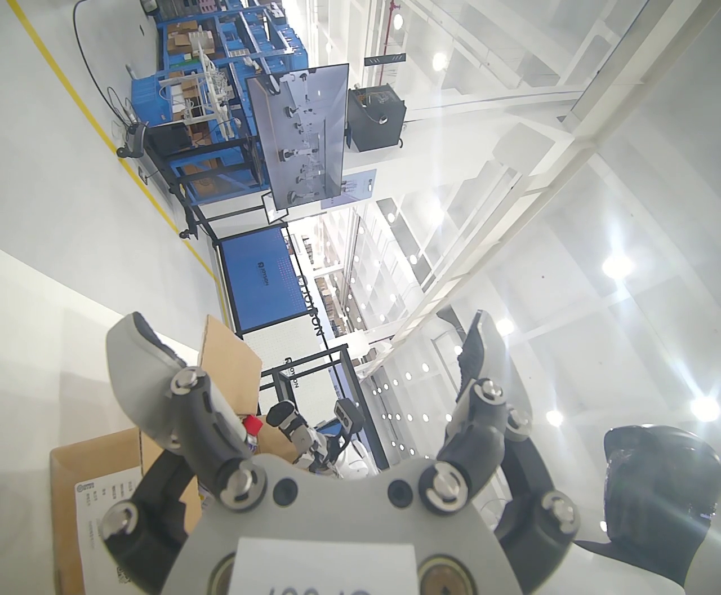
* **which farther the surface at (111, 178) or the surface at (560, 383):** The surface at (560, 383).
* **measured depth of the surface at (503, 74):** 2.7 m.
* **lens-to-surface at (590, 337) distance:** 3.7 m.
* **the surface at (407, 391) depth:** 6.2 m.
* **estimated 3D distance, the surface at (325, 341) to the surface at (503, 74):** 3.6 m.
